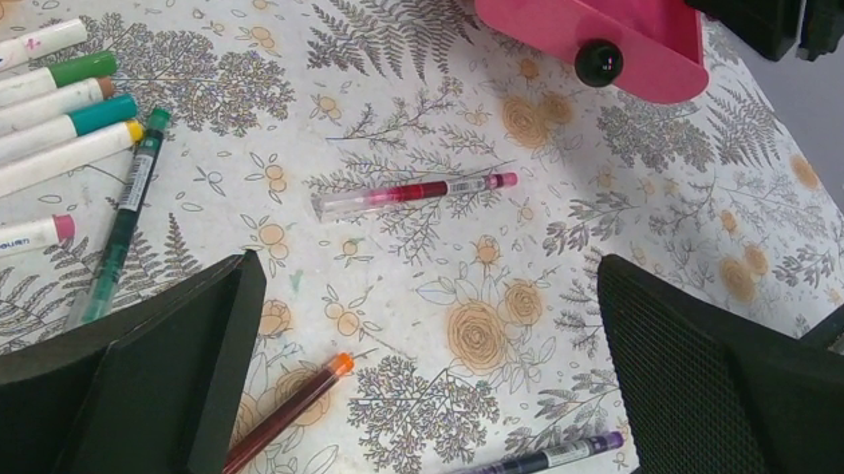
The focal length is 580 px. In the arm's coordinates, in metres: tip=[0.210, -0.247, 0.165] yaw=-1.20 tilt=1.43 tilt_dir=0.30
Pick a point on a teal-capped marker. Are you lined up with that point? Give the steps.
Teal-capped marker: pixel (134, 194)
Going straight down, the gripper lands at: (274, 378)
Gap right in the image ≈ -0.078 m
Gap up in the image ≈ 0.072 m
Image right, in the arm's axes = (cos(yaw), sin(yaw)) = (cos(-1.20), sin(-1.20)) = (0.362, -0.932)
Image up, in the arm's axes = (-sin(yaw), cos(yaw)) = (0.932, 0.362)
Move = gap right × image right + gap up × image up = -0.078 × (0.362, -0.932) + 0.072 × (0.932, 0.362) = (0.039, 0.099) m
Target = tip + move = (0.210, -0.247) + (0.039, 0.099) = (0.249, -0.148) m
Distance to move = √(0.039² + 0.099²) = 0.106 m
Lined up (within 0.02 m)? 0.106 ≥ 0.02, so no
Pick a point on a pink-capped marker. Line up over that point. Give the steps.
Pink-capped marker: pixel (339, 205)
Going straight down, the gripper lands at: (274, 378)
Gap right in the image ≈ 0.019 m
Gap up in the image ≈ 0.091 m
Image right, in the arm's axes = (cos(yaw), sin(yaw)) = (cos(-1.20), sin(-1.20)) = (0.362, -0.932)
Image up, in the arm's axes = (-sin(yaw), cos(yaw)) = (0.932, 0.362)
Move = gap right × image right + gap up × image up = 0.019 × (0.362, -0.932) + 0.091 × (0.932, 0.362) = (0.092, 0.015) m
Target = tip + move = (0.210, -0.247) + (0.092, 0.015) = (0.302, -0.232) m
Distance to move = √(0.092² + 0.015²) = 0.093 m
Lined up before the move (within 0.02 m)? 0.093 ≥ 0.02, so no
